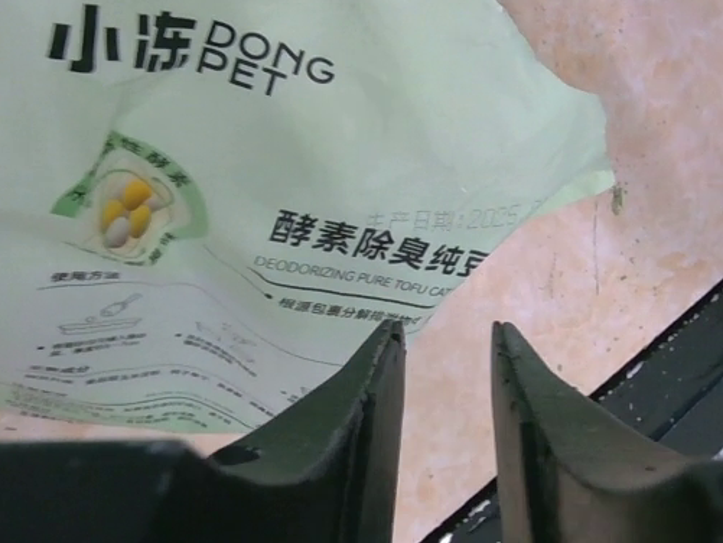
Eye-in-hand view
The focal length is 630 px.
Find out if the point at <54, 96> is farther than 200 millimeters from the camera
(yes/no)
No
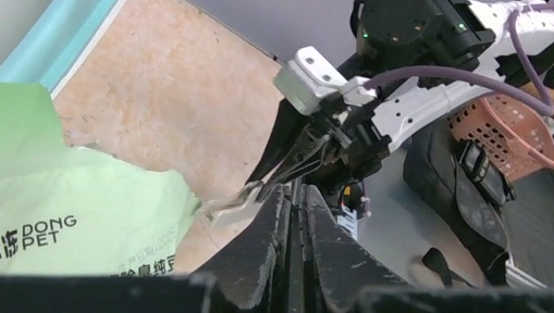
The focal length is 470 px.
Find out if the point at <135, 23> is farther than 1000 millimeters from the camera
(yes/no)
No
